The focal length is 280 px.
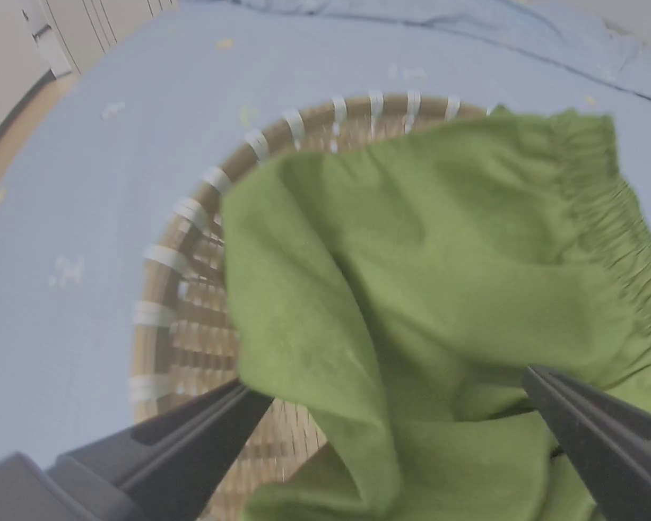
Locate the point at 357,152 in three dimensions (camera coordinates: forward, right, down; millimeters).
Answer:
(139, 15, -58)

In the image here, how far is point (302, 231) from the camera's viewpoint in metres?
0.10

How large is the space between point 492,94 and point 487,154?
0.828ft

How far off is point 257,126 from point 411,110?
0.17 m

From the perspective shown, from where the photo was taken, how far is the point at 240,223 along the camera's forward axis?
0.342 feet

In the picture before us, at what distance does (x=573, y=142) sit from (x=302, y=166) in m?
0.13

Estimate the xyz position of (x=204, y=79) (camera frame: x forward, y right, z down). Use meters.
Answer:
(0.317, -0.173, -0.231)

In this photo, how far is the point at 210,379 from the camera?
0.12m

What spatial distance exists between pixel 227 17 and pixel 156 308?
60.6 centimetres

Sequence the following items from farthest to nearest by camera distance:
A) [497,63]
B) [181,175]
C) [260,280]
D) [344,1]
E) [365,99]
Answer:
[344,1] → [497,63] → [181,175] → [365,99] → [260,280]

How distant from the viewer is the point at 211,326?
0.13 meters

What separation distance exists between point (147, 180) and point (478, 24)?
0.57 meters

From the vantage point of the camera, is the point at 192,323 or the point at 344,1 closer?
the point at 192,323

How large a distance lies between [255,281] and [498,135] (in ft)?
0.41

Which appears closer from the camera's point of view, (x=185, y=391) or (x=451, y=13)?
(x=185, y=391)

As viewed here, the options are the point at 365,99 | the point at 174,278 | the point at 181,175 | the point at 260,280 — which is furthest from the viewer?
the point at 181,175

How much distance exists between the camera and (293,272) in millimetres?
92

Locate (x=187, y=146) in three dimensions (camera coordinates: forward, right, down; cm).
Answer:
(25.9, -14.4, -11.0)

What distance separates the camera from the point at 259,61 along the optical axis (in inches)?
12.66

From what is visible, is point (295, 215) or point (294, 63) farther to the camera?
point (294, 63)

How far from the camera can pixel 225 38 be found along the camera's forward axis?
1.227ft

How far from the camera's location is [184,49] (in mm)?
377

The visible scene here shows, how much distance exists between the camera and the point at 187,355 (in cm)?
11.1
